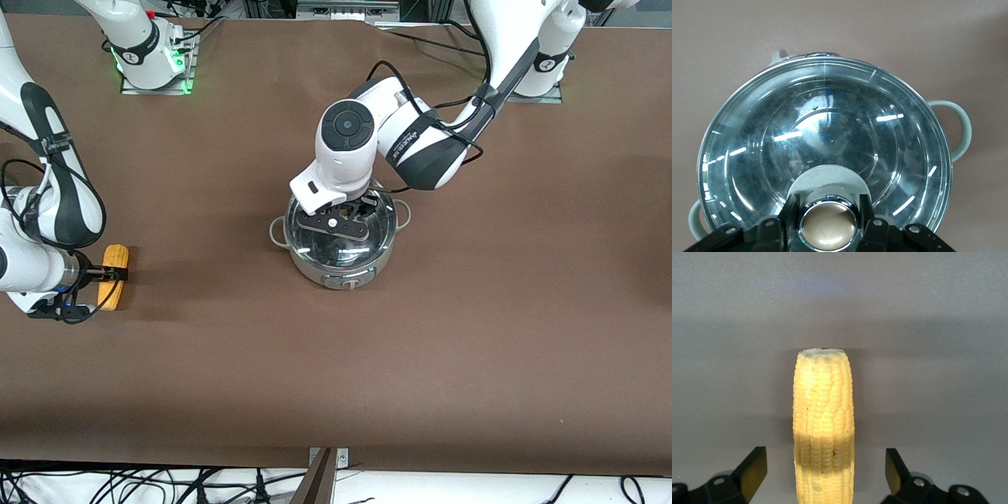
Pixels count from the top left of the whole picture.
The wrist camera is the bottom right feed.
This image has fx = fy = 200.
| the corn located at column 824, row 419 camera depth | 0.14 m |
| wrist-cam TCP alignment to the corn located at column 824, row 419 | left by 0.00 m; up by 0.04 m |
